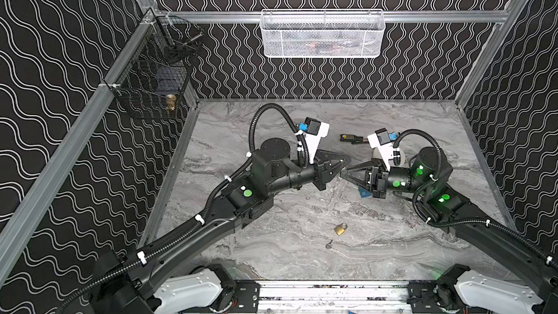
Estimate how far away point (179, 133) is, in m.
1.158
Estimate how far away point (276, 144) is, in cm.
53.4
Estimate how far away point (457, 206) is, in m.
0.566
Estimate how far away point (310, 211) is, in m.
0.918
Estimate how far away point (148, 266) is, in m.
0.419
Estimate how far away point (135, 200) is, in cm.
87.3
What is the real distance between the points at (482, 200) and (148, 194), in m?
1.121
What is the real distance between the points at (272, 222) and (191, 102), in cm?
67.3
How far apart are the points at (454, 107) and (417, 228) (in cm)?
60.3
